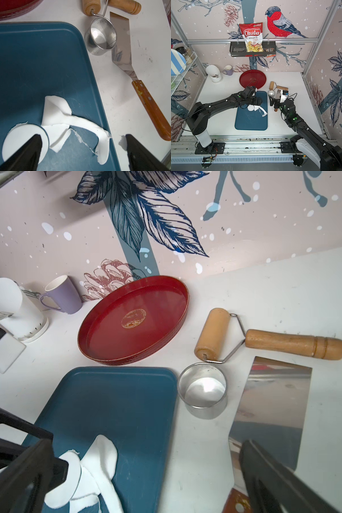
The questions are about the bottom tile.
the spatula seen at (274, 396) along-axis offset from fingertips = 13.9cm
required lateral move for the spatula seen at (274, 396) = Right
